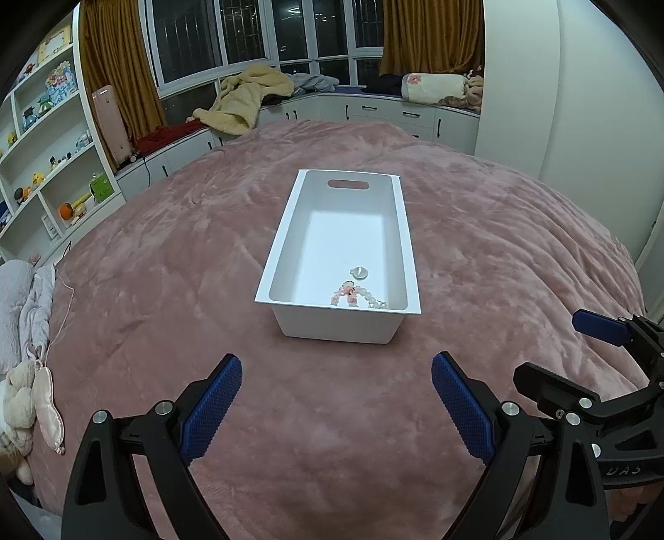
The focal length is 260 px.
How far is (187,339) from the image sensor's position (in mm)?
343

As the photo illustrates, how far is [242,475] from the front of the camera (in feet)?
0.76

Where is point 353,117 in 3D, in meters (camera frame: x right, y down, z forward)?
(0.152, -1.383, 1.753)

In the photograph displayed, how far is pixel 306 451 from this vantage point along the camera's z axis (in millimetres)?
255

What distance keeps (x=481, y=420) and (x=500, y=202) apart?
2.120 feet

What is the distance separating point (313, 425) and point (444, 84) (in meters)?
1.83

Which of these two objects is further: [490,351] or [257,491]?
[490,351]

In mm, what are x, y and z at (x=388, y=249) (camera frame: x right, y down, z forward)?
(92, -64, 431)

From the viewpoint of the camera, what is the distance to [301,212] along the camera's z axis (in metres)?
0.42

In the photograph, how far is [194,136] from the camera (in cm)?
123.9

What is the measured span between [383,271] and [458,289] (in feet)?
0.43

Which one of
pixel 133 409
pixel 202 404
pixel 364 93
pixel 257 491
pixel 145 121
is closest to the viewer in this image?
pixel 202 404

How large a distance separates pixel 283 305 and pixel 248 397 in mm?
136

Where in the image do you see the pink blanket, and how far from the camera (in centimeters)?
[166,270], 42.4 centimeters

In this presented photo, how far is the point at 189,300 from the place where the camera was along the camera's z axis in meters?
0.39

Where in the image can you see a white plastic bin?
(290, 209)

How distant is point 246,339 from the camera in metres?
0.35

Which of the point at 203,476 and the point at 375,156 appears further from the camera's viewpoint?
the point at 375,156

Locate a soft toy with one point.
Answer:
(21,395)

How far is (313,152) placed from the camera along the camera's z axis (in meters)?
0.65
